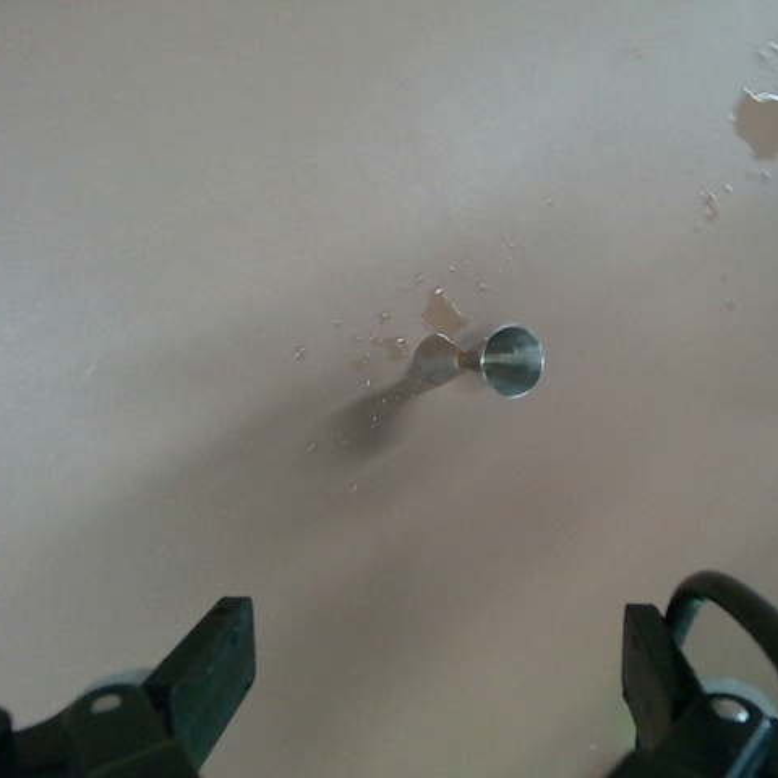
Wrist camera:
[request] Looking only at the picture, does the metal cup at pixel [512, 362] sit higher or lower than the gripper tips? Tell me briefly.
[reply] In the picture, the metal cup at pixel [512, 362] appears higher than the gripper tips.
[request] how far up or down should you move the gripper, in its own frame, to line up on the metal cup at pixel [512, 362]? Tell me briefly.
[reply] Move 6.2 centimeters up.
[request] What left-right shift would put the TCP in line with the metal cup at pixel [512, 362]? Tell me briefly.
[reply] Looks like 3.3 centimeters to the right.
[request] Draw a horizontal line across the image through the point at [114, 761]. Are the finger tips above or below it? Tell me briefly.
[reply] The finger tips appear above the point at [114, 761] in the image.
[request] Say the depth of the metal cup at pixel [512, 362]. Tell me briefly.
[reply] Its depth is about 42.8 centimeters.
